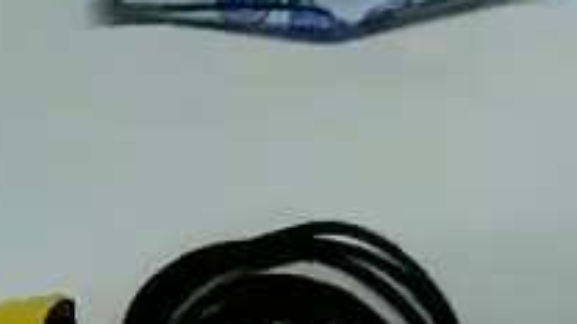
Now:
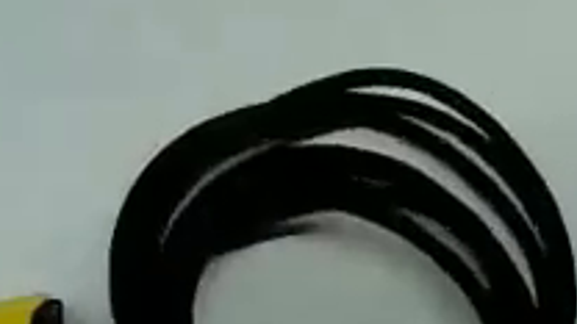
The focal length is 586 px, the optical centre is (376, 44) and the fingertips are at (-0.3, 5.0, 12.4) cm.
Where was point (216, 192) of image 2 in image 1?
[202, 305]
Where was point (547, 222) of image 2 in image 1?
out of view
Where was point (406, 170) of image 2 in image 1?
[347, 296]
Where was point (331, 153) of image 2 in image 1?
[290, 280]
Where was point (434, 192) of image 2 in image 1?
[368, 314]
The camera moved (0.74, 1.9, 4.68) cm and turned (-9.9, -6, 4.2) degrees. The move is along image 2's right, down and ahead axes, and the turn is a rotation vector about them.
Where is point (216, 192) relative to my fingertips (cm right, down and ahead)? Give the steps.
Same point in image 1: (202, 305)
Lens distortion: too large to triangulate
Estimated depth: about 12.9 cm
Right of the camera: about -3.7 cm
Down from the camera: about 3.4 cm
From the fingertips = (right, down, depth) - fingertips = (-3.7, 3.4, 12.9) - (-0.3, 5.0, 12.4) = (-3.4, -1.6, 0.5) cm
Would closing now pinch that exact spot? maybe
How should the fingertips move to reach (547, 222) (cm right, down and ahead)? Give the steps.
Same point in image 1: out of view, so can't triangulate
Estimated depth: about 14.1 cm
Right of the camera: about 4.4 cm
Down from the camera: about 4.6 cm
From the fingertips = (right, down, depth) - fingertips = (4.4, 4.6, 14.1) - (-0.3, 5.0, 12.4) = (4.7, -0.4, 1.7) cm
Would closing now pinch that exact spot? no
